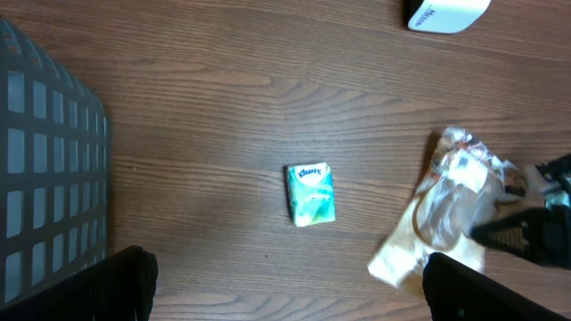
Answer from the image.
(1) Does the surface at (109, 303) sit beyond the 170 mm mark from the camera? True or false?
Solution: false
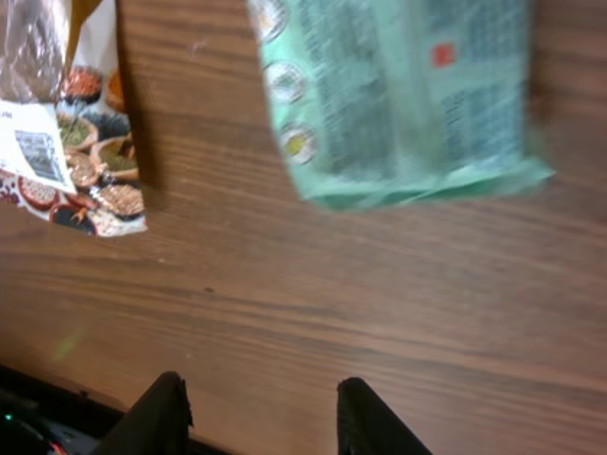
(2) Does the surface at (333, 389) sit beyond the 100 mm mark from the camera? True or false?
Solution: true
